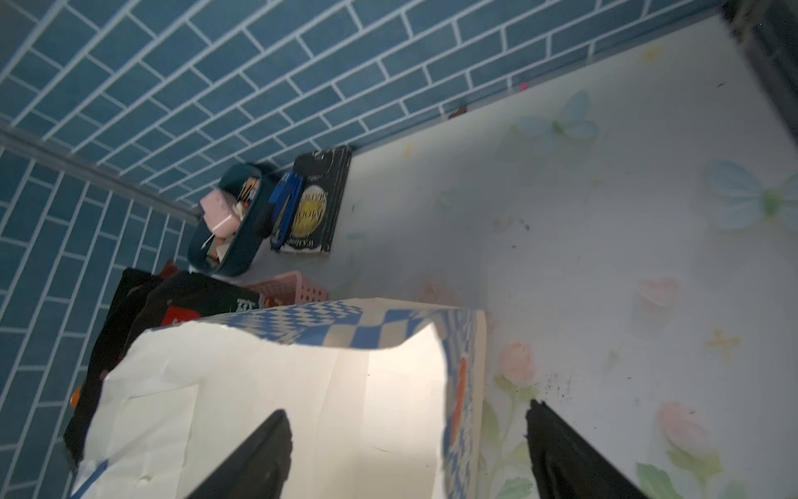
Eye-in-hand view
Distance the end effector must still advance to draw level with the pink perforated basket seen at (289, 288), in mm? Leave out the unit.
359

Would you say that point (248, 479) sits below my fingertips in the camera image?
Yes

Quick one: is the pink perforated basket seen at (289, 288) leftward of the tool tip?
Yes

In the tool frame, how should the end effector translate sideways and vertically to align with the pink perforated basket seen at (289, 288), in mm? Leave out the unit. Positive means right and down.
(-205, 179)

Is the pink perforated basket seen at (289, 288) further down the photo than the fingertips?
No

